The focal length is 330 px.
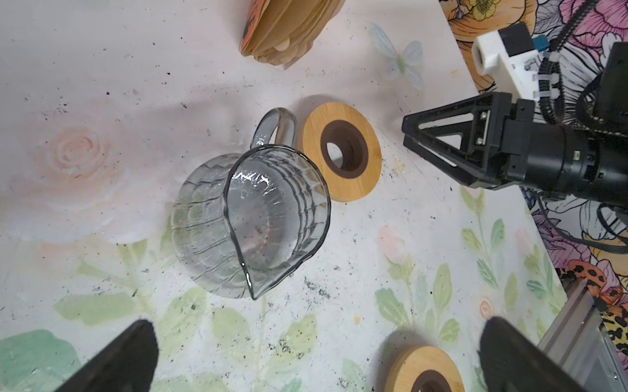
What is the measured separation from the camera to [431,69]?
499 millimetres

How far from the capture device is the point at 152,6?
299 mm

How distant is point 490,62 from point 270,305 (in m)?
0.291

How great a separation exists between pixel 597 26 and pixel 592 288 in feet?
1.332

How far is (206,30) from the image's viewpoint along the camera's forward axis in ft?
1.055

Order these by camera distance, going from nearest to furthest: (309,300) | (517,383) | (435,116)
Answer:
1. (517,383)
2. (435,116)
3. (309,300)

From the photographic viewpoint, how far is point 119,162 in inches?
10.45

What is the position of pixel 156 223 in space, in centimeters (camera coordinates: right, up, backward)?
(-12.4, -1.9, -27.2)

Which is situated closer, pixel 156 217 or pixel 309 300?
pixel 156 217

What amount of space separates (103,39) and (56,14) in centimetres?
3.6

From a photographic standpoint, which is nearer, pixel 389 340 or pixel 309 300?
pixel 309 300

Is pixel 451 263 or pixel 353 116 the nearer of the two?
pixel 353 116

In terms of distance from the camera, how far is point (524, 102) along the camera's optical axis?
0.260 m

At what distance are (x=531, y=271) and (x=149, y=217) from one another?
0.528 meters

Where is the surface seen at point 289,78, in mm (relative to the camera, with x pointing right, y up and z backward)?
(-28, 124, -361)

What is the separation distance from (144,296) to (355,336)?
194 mm

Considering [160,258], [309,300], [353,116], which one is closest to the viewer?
[160,258]

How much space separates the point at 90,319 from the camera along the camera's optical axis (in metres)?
0.242

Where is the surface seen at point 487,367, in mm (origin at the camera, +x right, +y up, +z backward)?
(48, -44, -98)

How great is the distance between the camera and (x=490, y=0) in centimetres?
55.5

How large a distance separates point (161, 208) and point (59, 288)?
0.078 m

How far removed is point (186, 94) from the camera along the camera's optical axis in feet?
0.986

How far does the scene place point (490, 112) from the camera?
0.262 meters
